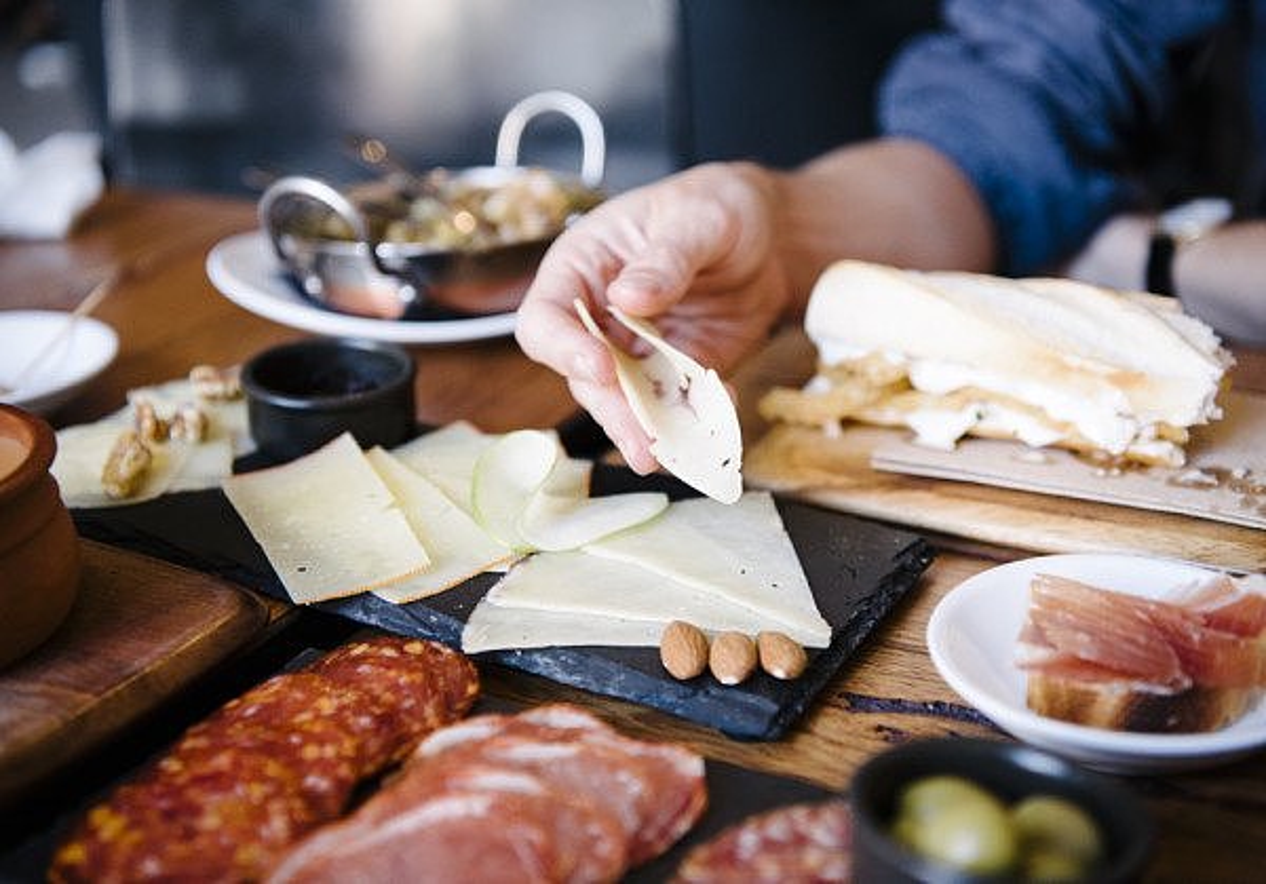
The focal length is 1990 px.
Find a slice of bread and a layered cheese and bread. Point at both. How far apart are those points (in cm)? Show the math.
Slice of bread: pixel (1138, 705), depth ≈ 57.9 cm
Layered cheese and bread: pixel (1005, 363), depth ≈ 75.1 cm
Offset in the image plane ≈ 10.6 cm
Depth offset = 75.1 - 57.9 = 17.2 cm
Distance = sqrt(offset in the image plane^2 + depth offset^2) = sqrt(10.6^2 + 17.2^2) = 20.2 cm
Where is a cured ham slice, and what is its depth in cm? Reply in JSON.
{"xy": [589, 769], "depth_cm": 56.6}
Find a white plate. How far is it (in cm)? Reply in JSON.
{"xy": [288, 306], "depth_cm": 89.4}
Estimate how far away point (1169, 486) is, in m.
0.729
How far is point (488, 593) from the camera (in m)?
0.660
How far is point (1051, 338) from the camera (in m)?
0.750
